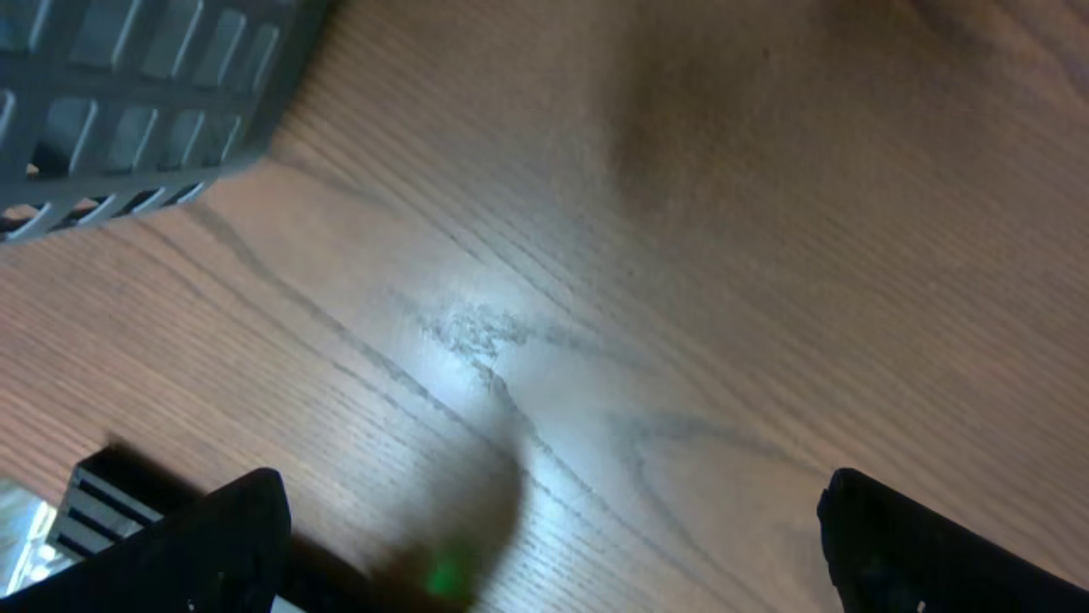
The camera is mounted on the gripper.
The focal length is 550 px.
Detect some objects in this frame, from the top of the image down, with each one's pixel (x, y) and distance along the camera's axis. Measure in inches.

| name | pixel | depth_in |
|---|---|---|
| black plastic object | [109, 109] | 6.1 |
| black plastic object | [114, 494] | 11.3 |

